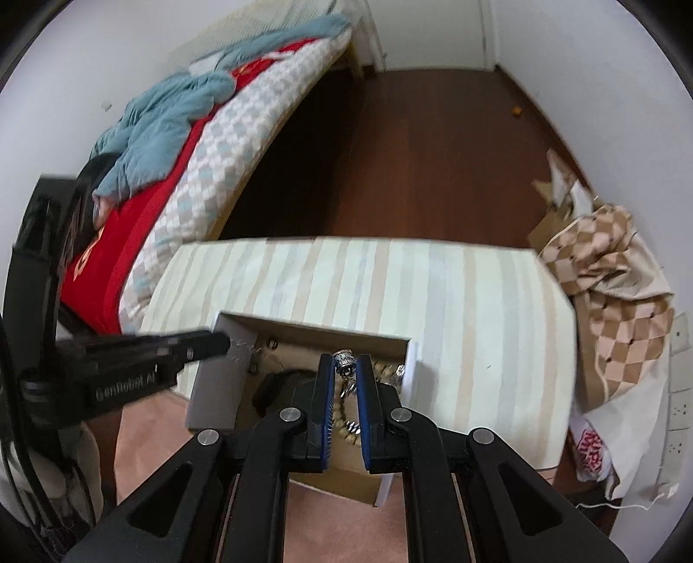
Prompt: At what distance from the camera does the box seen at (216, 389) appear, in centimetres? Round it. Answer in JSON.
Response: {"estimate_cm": 23}

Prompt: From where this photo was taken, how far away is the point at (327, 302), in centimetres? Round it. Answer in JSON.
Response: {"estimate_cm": 28}

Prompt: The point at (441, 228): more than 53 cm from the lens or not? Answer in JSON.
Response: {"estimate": true}

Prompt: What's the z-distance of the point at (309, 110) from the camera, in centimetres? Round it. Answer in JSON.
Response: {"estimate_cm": 141}

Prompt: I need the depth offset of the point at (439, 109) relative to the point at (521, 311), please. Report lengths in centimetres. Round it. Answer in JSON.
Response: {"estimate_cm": 88}

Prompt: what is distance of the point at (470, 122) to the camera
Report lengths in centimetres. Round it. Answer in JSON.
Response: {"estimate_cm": 100}

